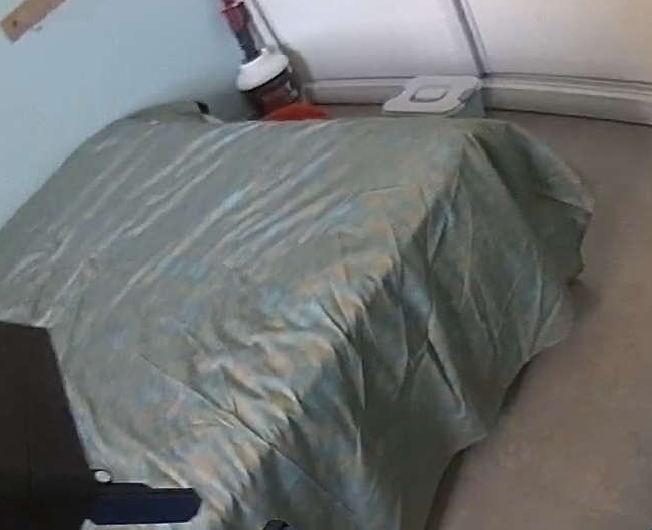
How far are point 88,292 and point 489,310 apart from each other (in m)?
0.731

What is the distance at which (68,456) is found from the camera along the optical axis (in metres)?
0.120

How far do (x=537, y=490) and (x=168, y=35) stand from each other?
174.3 cm

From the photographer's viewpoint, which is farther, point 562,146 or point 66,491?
point 562,146

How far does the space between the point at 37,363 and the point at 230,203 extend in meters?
0.914

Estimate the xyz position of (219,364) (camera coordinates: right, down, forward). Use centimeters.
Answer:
(-13.8, 12.2, 77.7)

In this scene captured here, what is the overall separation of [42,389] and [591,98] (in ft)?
5.121

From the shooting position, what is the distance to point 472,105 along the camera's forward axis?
1.624 m

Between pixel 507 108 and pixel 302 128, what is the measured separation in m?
0.791

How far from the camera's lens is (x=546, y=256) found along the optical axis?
969mm

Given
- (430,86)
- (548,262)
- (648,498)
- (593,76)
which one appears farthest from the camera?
(430,86)

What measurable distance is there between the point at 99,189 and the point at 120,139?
9.69 inches

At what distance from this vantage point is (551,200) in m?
1.010

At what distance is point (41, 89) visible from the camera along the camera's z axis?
5.578 feet

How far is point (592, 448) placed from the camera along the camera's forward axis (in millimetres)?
896

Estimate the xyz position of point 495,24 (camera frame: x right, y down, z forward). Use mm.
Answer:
(406, -646, 1510)

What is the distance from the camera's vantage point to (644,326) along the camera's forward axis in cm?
100.3

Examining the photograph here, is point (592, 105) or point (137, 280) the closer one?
point (137, 280)

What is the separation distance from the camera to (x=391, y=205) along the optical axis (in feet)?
2.719

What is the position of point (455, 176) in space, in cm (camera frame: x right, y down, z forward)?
(17.6, -12.6, 84.6)

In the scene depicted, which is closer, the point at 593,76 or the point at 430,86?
the point at 593,76

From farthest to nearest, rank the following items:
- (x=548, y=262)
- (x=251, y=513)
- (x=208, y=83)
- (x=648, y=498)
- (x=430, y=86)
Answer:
(x=208, y=83) > (x=430, y=86) > (x=548, y=262) > (x=648, y=498) > (x=251, y=513)

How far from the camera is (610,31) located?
4.267 ft
